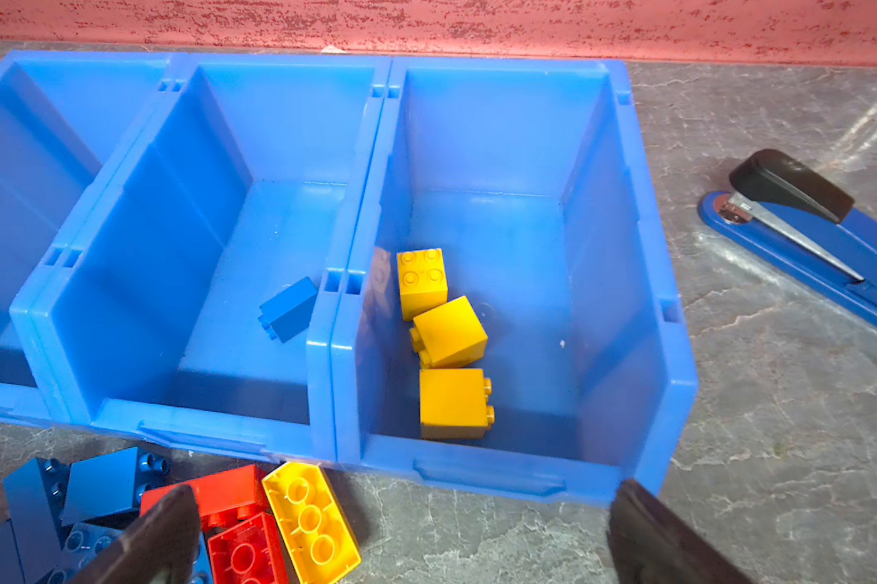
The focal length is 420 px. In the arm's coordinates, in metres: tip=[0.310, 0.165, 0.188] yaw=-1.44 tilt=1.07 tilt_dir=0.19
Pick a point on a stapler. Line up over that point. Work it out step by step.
Stapler: at (783, 214)
Where the gripper would land: (431, 558)
Offset right in the picture ≈ 0.256 m
Offset up in the picture ≈ 0.191 m
Picture right, in the arm's axes = (cos(yaw), sin(yaw)) = (cos(-1.44), sin(-1.44)) = (0.130, -0.991)
Picture up, in the arm's axes = (-sin(yaw), cos(yaw)) = (0.991, 0.130)
Move = offset right × picture right + offset up × picture up = 0.256 × (0.130, -0.991) + 0.191 × (0.991, 0.130) = (0.223, -0.229) m
Goal = tip + move = (0.310, 0.165) + (0.223, -0.229) = (0.533, -0.064) m
Distance to move = √(0.223² + (-0.229)²) = 0.320 m
Lined up already (within 0.02 m)? 0.320 ≥ 0.02, so no
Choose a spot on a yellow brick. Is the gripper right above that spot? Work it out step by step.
Yellow brick: at (420, 266)
Where the gripper would land: (431, 558)
Offset right in the picture ≈ -0.001 m
Offset up in the picture ≈ 0.154 m
Picture right, in the arm's axes = (cos(yaw), sin(yaw)) = (cos(-1.44), sin(-1.44)) = (0.130, -0.991)
Picture up, in the arm's axes = (-sin(yaw), cos(yaw)) = (0.991, 0.130)
Move = offset right × picture right + offset up × picture up = -0.001 × (0.130, -0.991) + 0.154 × (0.991, 0.130) = (0.152, 0.021) m
Goal = tip + move = (0.310, 0.165) + (0.152, 0.021) = (0.462, 0.186) m
Distance to move = √(0.152² + 0.021²) = 0.153 m
Lined up (within 0.02 m)? 0.153 ≥ 0.02, so no
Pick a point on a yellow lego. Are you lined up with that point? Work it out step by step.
Yellow lego: at (315, 529)
Where the gripper would land: (431, 558)
Offset right in the picture ≈ -0.062 m
Offset up in the picture ≈ 0.011 m
Picture right, in the arm's axes = (cos(yaw), sin(yaw)) = (cos(-1.44), sin(-1.44)) = (0.130, -0.991)
Picture up, in the arm's axes = (-sin(yaw), cos(yaw)) = (0.991, 0.130)
Move = offset right × picture right + offset up × picture up = -0.062 × (0.130, -0.991) + 0.011 × (0.991, 0.130) = (0.003, 0.063) m
Goal = tip + move = (0.310, 0.165) + (0.003, 0.063) = (0.313, 0.228) m
Distance to move = √(0.003² + 0.063²) = 0.063 m
Lined up (within 0.02 m)? 0.063 ≥ 0.02, so no
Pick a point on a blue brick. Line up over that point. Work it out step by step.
Blue brick: at (286, 310)
Where the gripper would land: (431, 558)
Offset right in the picture ≈ -0.092 m
Offset up in the picture ≈ 0.130 m
Picture right, in the arm's axes = (cos(yaw), sin(yaw)) = (cos(-1.44), sin(-1.44)) = (0.130, -0.991)
Picture up, in the arm's axes = (-sin(yaw), cos(yaw)) = (0.991, 0.130)
Move = offset right × picture right + offset up × picture up = -0.092 × (0.130, -0.991) + 0.130 × (0.991, 0.130) = (0.117, 0.108) m
Goal = tip + move = (0.310, 0.165) + (0.117, 0.108) = (0.427, 0.273) m
Distance to move = √(0.117² + 0.108²) = 0.159 m
Lined up already (within 0.02 m)? 0.159 ≥ 0.02, so no
